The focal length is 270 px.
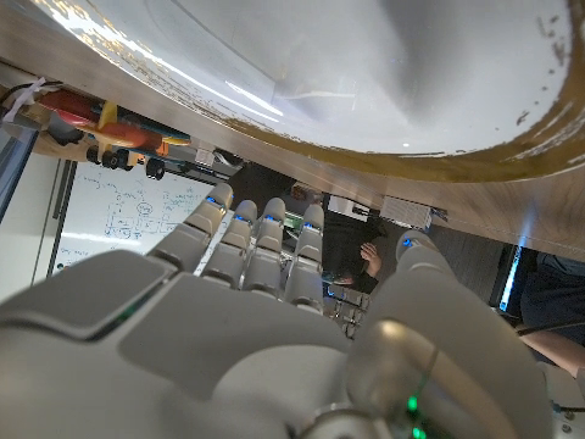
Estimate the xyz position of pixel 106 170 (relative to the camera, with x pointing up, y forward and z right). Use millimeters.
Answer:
(267, 1700, -1085)

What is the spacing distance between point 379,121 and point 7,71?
0.92m

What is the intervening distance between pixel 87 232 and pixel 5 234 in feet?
1.29

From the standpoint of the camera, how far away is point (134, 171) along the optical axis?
5.820 ft

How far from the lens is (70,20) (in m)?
0.17

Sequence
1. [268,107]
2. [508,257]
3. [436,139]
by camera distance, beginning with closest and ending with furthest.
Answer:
[436,139]
[268,107]
[508,257]

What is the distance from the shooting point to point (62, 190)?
1676 mm

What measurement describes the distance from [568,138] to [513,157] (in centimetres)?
3.7

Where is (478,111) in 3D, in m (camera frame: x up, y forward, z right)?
(0.046, 0.119, 0.086)

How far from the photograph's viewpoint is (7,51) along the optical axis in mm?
327

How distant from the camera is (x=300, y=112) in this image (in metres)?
0.19

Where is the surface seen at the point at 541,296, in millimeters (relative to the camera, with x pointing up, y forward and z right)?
(-298, 1034, 1040)

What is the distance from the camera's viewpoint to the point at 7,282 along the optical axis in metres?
1.71

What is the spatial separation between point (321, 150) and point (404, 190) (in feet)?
0.61

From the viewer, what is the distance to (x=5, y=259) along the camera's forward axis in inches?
66.26

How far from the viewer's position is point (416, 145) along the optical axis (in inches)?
7.29

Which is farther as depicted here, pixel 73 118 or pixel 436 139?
pixel 73 118

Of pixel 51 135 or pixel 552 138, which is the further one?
pixel 51 135

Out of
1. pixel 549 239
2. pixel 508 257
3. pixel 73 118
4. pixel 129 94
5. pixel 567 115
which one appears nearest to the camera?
pixel 567 115

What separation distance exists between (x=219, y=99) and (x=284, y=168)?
35.3 centimetres

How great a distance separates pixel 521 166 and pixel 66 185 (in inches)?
80.65

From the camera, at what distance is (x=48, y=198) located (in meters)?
1.73

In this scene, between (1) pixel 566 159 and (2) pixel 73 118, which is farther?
(2) pixel 73 118
